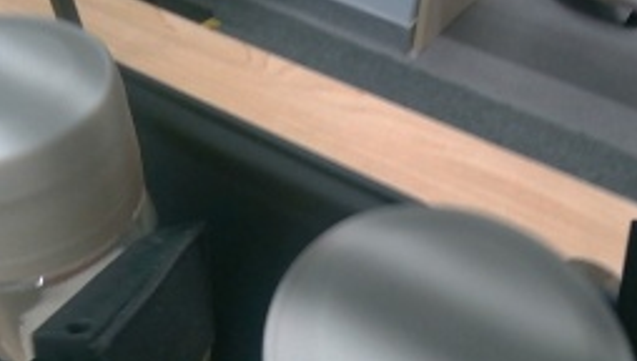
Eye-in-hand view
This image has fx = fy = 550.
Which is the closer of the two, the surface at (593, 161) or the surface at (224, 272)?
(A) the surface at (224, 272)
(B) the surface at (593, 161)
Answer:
A
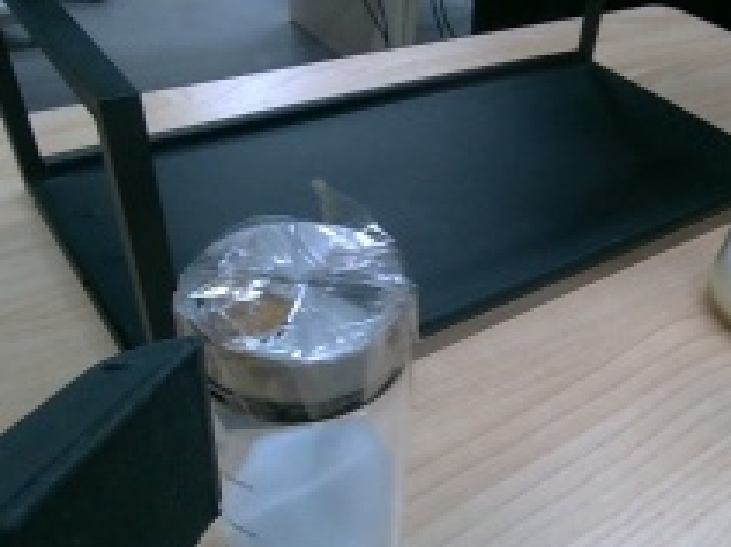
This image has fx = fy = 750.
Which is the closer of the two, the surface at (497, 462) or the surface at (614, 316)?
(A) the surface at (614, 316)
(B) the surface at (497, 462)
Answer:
B
